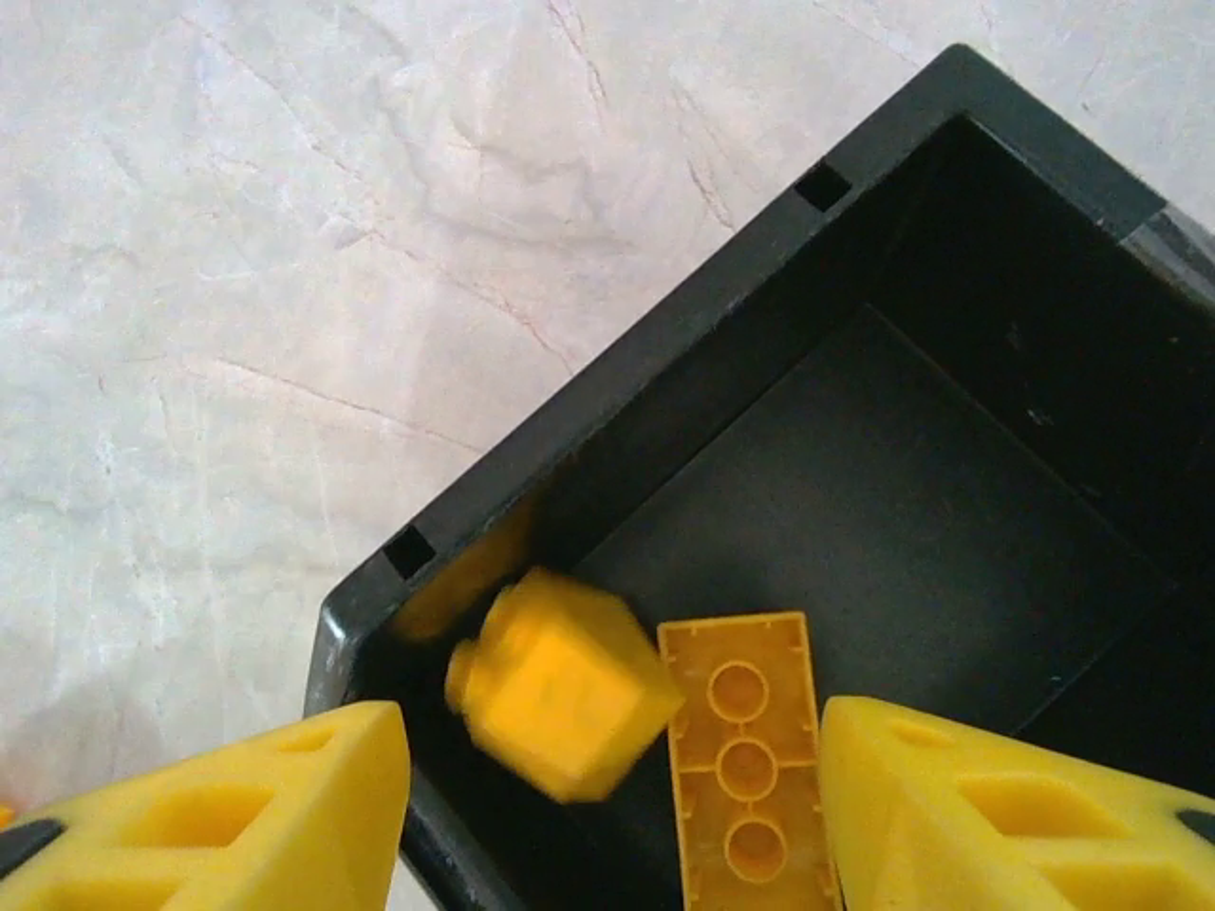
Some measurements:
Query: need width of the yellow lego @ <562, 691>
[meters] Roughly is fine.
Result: 0.04 m
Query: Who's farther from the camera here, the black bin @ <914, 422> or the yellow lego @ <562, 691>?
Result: the black bin
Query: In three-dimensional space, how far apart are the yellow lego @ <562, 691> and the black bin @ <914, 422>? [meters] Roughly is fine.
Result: 0.11 m
